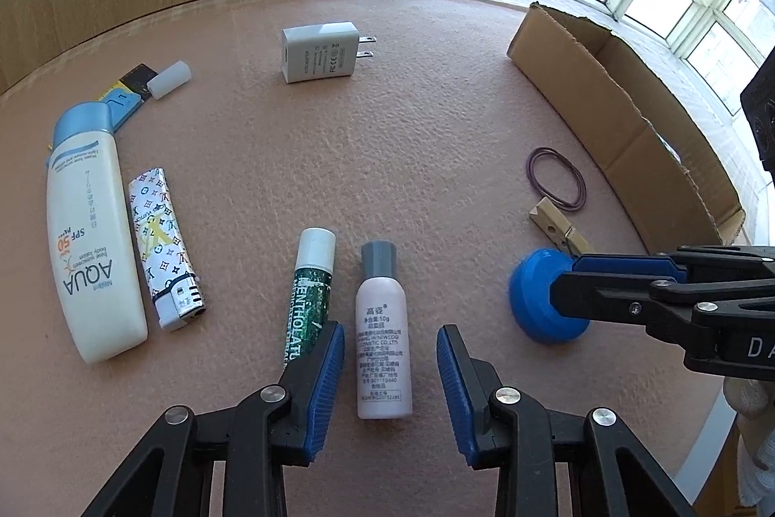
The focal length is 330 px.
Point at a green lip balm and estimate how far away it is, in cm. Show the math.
Location: (315, 257)
Endpoints: (291, 294), (329, 300)
Size in the image = √((329 − 291)² + (300 − 294)²) = 38 px
Physical size ≈ 1.5 cm
Depth = focal length × physical size ÷ size in the image = 330 × 1.5 ÷ 38 = 13.0 cm
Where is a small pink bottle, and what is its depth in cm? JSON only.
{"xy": [384, 385], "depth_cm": 10.8}
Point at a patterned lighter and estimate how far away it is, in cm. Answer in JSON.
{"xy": [169, 274], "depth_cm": 11.5}
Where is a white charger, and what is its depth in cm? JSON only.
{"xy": [318, 51], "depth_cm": 17.6}
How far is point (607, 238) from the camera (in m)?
0.19
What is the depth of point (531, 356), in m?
0.14
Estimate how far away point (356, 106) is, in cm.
19.2
